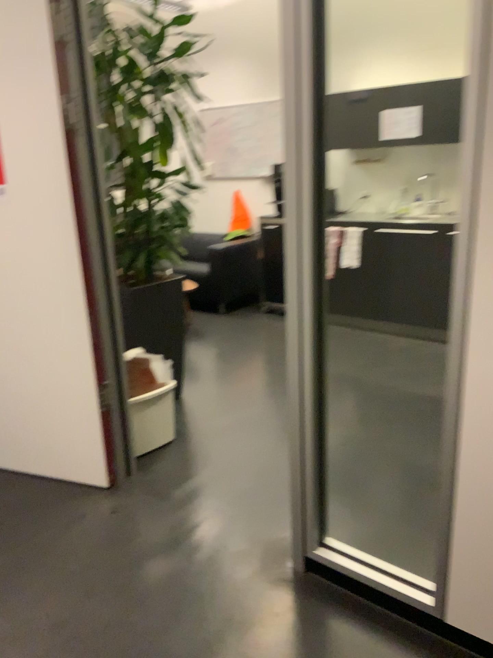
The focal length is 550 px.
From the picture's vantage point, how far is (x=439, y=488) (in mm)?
1626

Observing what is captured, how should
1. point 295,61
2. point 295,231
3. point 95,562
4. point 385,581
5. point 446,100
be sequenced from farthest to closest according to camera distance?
1. point 446,100
2. point 95,562
3. point 385,581
4. point 295,231
5. point 295,61

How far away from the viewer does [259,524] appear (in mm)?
2115

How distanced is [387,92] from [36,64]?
2869 mm

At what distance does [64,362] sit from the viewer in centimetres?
232

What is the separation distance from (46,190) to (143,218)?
2.93 ft

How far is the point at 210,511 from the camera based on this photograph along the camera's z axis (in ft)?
7.27

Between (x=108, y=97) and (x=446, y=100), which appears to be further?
(x=446, y=100)

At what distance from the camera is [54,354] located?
233 cm

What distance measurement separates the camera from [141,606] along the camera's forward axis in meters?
1.75

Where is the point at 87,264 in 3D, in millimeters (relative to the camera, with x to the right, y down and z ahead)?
(-628, -226, 2182)

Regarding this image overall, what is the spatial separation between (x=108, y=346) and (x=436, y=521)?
4.82 ft

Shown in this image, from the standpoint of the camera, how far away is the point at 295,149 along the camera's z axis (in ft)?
4.83

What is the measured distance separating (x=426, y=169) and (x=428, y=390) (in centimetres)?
210

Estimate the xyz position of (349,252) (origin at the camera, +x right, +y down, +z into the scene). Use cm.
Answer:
(84, -57, 445)

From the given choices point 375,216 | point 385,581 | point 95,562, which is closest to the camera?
point 385,581

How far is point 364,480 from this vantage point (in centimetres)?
239

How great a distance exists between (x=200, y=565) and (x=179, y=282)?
1673 millimetres

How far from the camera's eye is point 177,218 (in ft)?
9.96

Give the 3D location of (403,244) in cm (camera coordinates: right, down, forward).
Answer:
(119, -58, 414)

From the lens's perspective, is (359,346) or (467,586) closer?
(467,586)

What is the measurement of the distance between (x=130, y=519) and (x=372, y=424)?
135 centimetres
